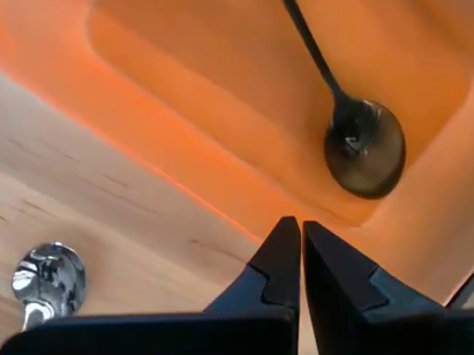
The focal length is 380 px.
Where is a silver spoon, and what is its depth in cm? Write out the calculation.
Pixel: (49, 279)
Edges: (14, 291), (86, 275)
Size in pixels = √((86 − 14)² + (291 − 275)²) = 74 px
Actual size ≈ 3.3 cm
Distance = focal length × actual size ÷ size in pixels = 380 × 3.3 ÷ 74 = 16.9 cm
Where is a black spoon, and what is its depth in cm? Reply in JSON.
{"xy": [341, 105], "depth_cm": 17.9}
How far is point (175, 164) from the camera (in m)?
0.181
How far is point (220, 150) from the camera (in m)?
0.182
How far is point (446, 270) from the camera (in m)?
0.148
